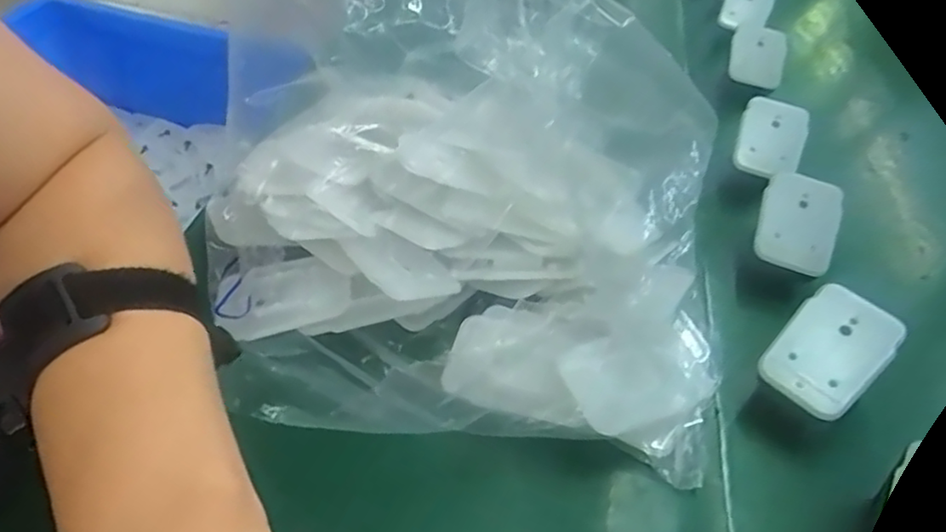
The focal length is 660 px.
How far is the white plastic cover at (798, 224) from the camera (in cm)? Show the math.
Opposite edges: (810, 177), (786, 268)
True size ~ 5.4 cm
Size in the image = sqrt((810 - 786)**2 + (268 - 177)**2) = 94 px
Distance = focal length * true size / size in the image = 660 * 5.4 / 94 = 37.9 cm
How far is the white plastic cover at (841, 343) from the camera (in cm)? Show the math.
Opposite edges: (871, 302), (793, 401)
True size ~ 5.9 cm
Size in the image = sqrt((871 - 793)**2 + (401 - 302)**2) = 126 px
Distance = focal length * true size / size in the image = 660 * 5.9 / 126 = 30.9 cm
